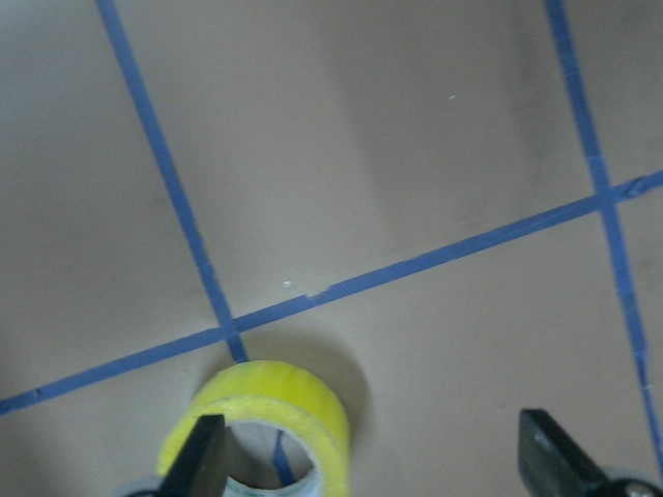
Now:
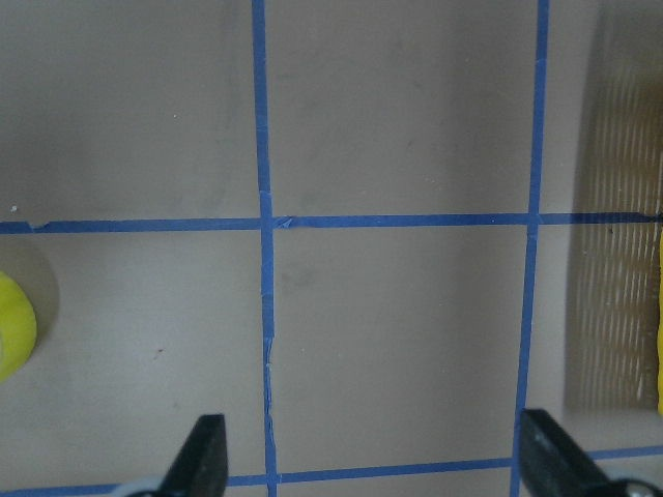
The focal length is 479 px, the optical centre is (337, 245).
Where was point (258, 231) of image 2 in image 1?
[597, 213]
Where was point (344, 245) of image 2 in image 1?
out of view
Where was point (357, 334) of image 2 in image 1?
out of view
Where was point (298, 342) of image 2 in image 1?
out of view
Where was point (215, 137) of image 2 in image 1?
[511, 105]
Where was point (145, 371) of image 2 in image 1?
[493, 436]
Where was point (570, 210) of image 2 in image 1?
out of view
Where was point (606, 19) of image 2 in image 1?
out of view
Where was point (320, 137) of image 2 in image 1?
[653, 55]
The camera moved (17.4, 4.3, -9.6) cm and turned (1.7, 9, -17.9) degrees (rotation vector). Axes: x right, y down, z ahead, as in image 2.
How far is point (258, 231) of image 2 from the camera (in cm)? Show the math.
In image 1: (597, 213)
Lens distortion: small
With the camera's turn undone = (597, 213) rotated by (-1.7, -9, 17.9) degrees = (503, 294)
Disparity in x = 503 − 258 = 245 px
Pixels from centre = 503 − 337 = 166 px
Depth = (focal length × move right − pixels from centre × move ahead) ÷ disparity = (479 × 17.4 − 166 × (-9.6)) ÷ 245 = (8334.6 − (-1593.6)) ÷ 245 = 9928.2 ÷ 245 = 40.5 cm
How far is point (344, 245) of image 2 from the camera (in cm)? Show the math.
In image 1: out of view, so can't triangulate
Depth ≈ 41.5 cm
